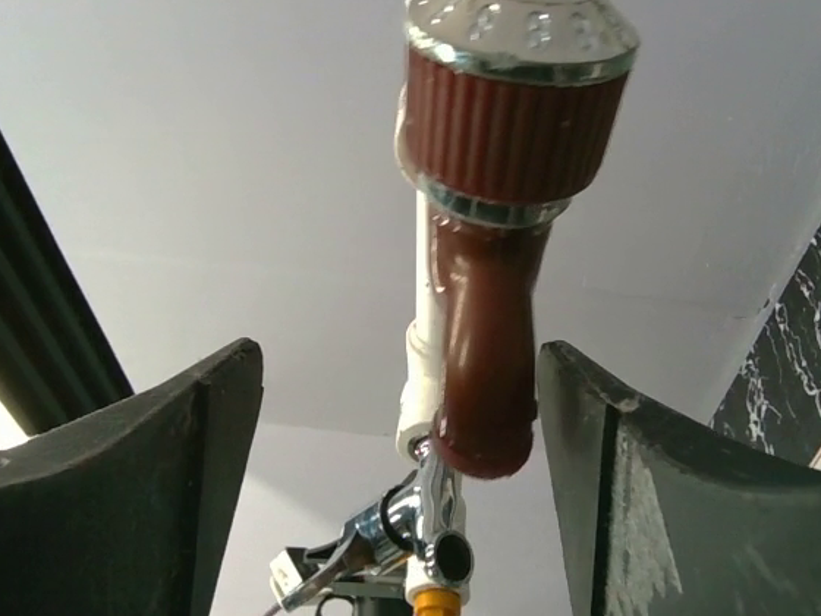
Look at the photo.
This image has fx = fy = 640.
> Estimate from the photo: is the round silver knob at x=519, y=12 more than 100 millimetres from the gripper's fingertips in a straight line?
No
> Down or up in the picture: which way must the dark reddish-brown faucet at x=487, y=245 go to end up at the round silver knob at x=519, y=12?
up
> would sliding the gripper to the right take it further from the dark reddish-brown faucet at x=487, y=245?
No
